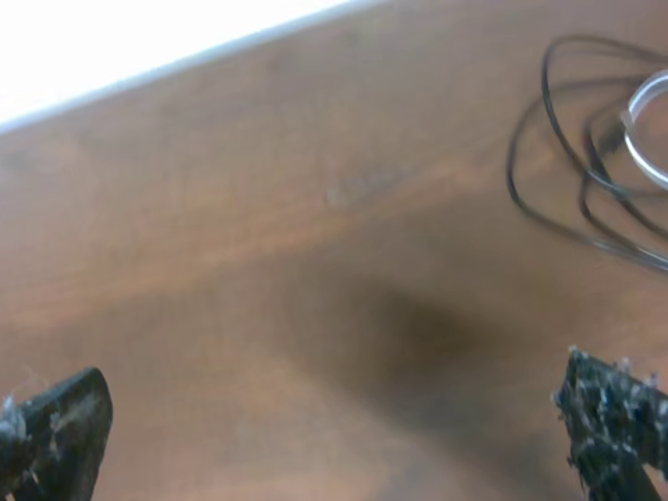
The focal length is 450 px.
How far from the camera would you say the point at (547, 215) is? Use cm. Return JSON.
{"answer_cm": 34.1}

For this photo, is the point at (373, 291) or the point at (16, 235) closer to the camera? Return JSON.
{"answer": "point at (373, 291)"}

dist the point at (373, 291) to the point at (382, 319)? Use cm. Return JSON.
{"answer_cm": 2.3}

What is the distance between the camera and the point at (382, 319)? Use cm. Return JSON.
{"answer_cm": 32.1}

